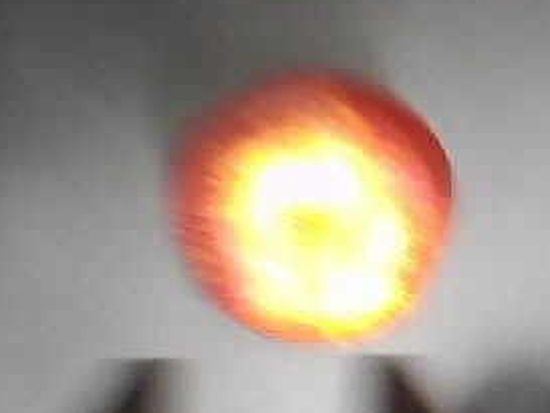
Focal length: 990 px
By my estimate, the surface at column 548, row 405 is 310 mm from the camera.
distance from the surface at column 107, row 228 to the surface at column 270, row 180 is roughly 90 mm
The surface at column 389, row 17 sits 305 mm from the camera.
Of the surface at column 272, row 206 and the surface at column 542, row 83, nearest the camera position is the surface at column 272, row 206.
Relative to the camera, the surface at column 355, row 391 sits at a depth of 311 mm.
The distance between the lens and the surface at column 107, row 228 is 307 mm.
The surface at column 270, row 180 has a depth from the camera of 233 mm.
